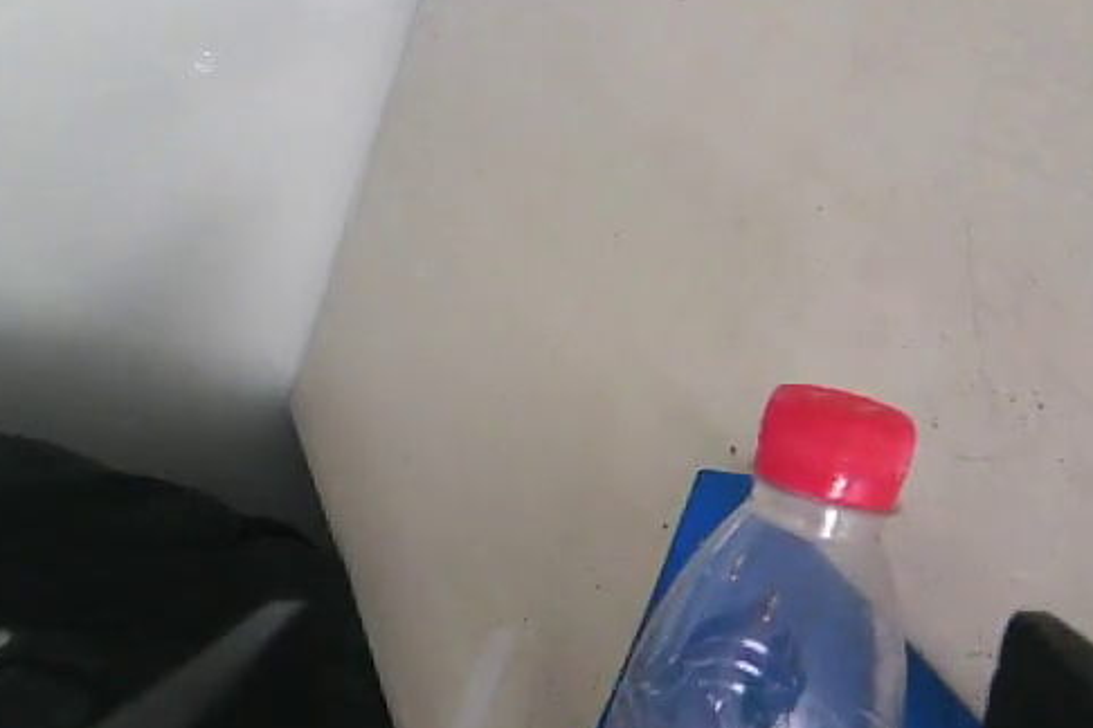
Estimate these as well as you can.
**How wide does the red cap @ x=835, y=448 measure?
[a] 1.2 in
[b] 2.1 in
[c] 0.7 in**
[a]

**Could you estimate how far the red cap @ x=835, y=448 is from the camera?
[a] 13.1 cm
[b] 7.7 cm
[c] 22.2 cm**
[c]

